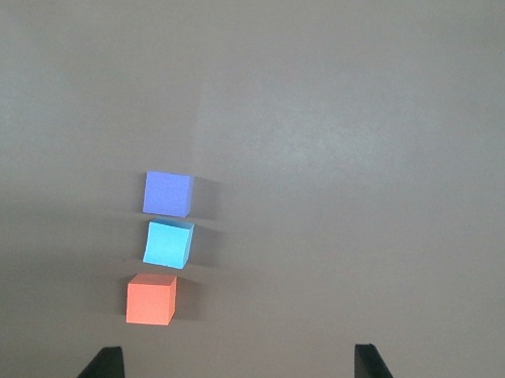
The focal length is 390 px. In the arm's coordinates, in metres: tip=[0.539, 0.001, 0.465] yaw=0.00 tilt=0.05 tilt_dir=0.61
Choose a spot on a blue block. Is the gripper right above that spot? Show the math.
Blue block: pixel (169, 235)
Where the gripper would land: (245, 221)
Offset right in the picture ≈ -0.109 m
Offset up in the picture ≈ -0.013 m
Picture right, in the arm's axes = (cos(yaw), sin(yaw)) = (cos(0.00), sin(0.00)) = (1.000, 0.000)
Picture up, in the arm's axes = (-sin(yaw), cos(yaw)) = (0.000, 1.000)
Move = offset right × picture right + offset up × picture up = -0.109 × (1.000, 0.000) + (-0.013) × (0.000, 1.000) = (-0.109, -0.013) m
New position = tip + move = (0.539, 0.001) + (-0.109, -0.013) = (0.430, -0.012) m
Distance to move = √((-0.109)² + (-0.013)²) = 0.110 m
Lined up (within 0.02 m)? 0.110 ≥ 0.02, so no
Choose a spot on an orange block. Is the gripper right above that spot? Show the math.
Orange block: pixel (152, 291)
Where the gripper would land: (245, 221)
Offset right in the picture ≈ -0.138 m
Offset up in the picture ≈ -0.096 m
Picture right, in the arm's axes = (cos(yaw), sin(yaw)) = (cos(0.00), sin(0.00)) = (1.000, 0.000)
Picture up, in the arm's axes = (-sin(yaw), cos(yaw)) = (0.000, 1.000)
Move = offset right × picture right + offset up × picture up = -0.138 × (1.000, 0.000) + (-0.096) × (0.000, 1.000) = (-0.138, -0.096) m
New position = tip + move = (0.539, 0.001) + (-0.138, -0.096) = (0.401, -0.095) m
Distance to move = √((-0.138)² + (-0.096)²) = 0.168 m
Lined up (within 0.02 m)? 0.168 ≥ 0.02, so no
